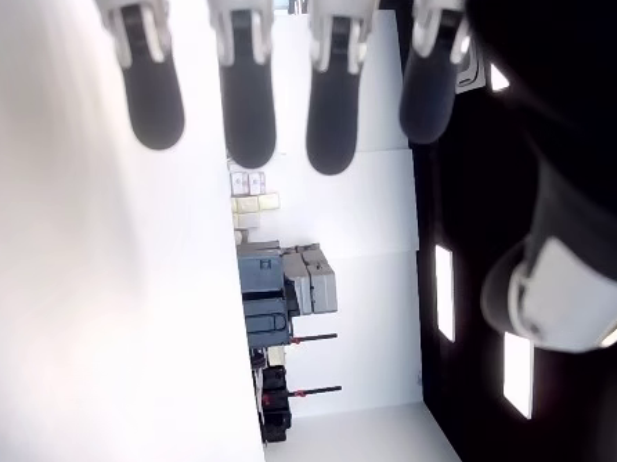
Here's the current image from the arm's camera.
The camera depth at pixel (68, 422) is nine centimetres.
The camera depth at pixel (410, 197) is four hundred fourteen centimetres.
The camera depth at pixel (444, 374) is three hundred ninety-four centimetres.
The camera depth at pixel (401, 252) is four hundred fourteen centimetres.
